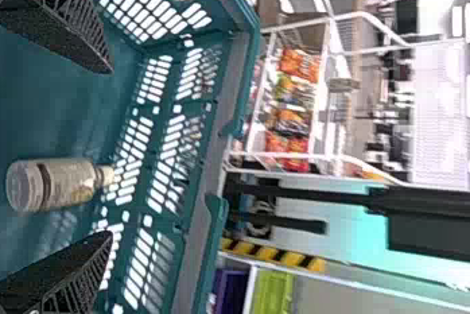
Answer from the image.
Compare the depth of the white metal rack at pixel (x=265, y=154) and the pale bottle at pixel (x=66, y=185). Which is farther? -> white metal rack
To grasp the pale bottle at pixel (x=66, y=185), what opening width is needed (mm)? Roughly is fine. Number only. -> 64
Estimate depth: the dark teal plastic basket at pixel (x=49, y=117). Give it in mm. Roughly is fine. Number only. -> 410
